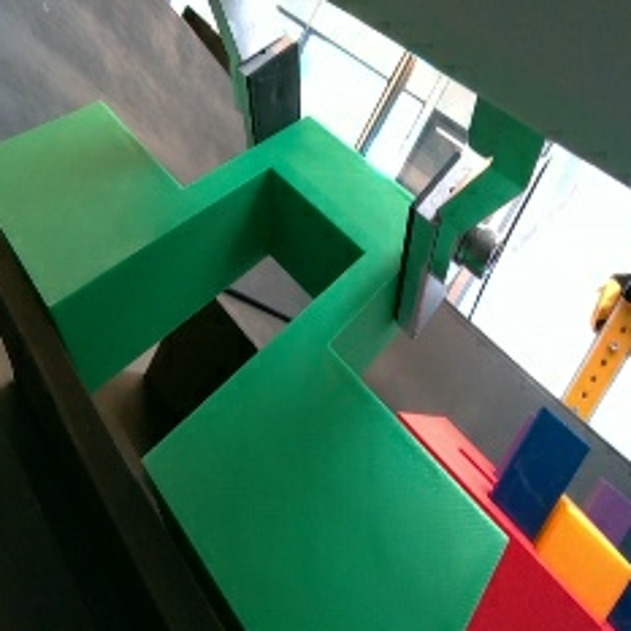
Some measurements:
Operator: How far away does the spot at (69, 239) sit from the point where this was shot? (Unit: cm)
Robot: 16.3 centimetres or so.
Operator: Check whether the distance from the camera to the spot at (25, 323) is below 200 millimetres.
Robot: Yes
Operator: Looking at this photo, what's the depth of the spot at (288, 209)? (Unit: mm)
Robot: That's 199 millimetres.
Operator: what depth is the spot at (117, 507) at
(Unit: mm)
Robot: That's 79 millimetres.
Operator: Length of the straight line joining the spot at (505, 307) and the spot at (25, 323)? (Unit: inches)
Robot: Around 63.1 inches, point to point.
